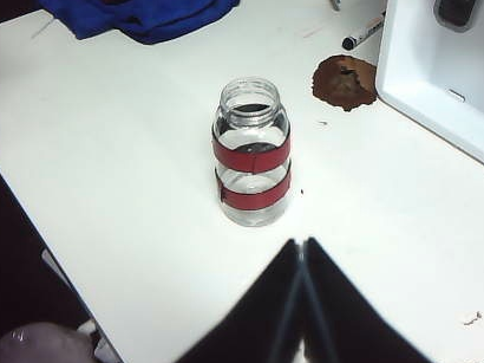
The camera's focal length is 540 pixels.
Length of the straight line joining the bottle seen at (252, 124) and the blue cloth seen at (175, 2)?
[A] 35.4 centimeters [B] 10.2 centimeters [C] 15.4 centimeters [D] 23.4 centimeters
[A]
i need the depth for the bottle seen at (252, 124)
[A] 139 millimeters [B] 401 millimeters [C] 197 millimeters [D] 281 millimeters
[B]
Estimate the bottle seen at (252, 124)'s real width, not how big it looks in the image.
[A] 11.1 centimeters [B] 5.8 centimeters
[B]
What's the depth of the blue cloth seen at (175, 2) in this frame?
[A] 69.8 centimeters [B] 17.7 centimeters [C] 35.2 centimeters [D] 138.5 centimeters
[A]
